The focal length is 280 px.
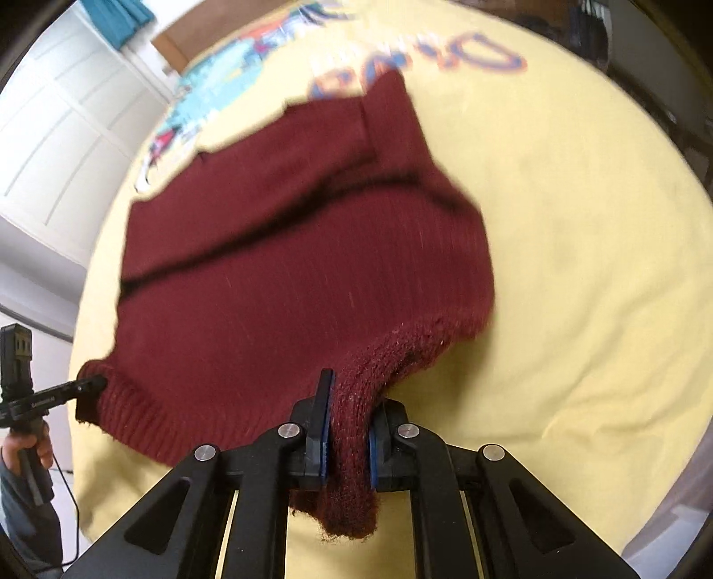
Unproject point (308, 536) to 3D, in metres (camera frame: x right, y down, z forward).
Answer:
(-0.032, 0.171, 0.148)

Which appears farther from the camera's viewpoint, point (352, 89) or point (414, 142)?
point (352, 89)

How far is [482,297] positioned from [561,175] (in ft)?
0.486

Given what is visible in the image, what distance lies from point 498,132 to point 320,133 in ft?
0.559

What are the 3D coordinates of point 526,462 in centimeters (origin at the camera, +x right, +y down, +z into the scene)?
(11.2, 10.0, 12.9)

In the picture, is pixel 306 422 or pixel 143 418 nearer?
pixel 306 422

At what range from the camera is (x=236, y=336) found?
17.1 cm

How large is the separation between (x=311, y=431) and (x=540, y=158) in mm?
266

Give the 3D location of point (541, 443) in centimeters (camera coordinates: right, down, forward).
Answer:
(12.1, 8.9, 12.9)

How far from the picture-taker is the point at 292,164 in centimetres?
20.6

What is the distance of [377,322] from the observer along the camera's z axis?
15.0 centimetres

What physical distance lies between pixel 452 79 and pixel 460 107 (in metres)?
0.070

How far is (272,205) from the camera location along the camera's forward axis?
0.196 meters

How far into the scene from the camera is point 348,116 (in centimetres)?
21.0

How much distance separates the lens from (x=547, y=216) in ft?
0.538

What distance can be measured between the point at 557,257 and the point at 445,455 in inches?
6.70

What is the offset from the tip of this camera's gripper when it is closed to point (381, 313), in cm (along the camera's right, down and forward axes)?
(1.5, -3.2, 2.1)

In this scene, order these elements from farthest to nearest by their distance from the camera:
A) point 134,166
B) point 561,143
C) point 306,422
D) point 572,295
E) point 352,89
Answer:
point 134,166, point 352,89, point 561,143, point 572,295, point 306,422

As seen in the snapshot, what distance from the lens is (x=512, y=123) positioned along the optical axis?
196 mm

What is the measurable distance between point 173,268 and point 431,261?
231 mm

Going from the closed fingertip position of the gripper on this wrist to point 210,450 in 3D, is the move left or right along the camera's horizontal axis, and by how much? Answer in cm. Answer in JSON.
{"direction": "left", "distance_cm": 3.9}

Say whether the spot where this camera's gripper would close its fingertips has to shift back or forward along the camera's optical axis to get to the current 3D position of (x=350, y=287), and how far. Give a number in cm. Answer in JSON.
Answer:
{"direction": "forward", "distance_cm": 3.0}

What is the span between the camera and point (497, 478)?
0.168ft

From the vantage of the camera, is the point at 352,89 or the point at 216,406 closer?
the point at 216,406

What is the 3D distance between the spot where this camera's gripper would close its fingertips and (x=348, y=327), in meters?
0.035

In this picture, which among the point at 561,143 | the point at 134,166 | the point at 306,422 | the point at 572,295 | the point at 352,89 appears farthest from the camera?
the point at 134,166

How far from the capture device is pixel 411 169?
0.548 feet
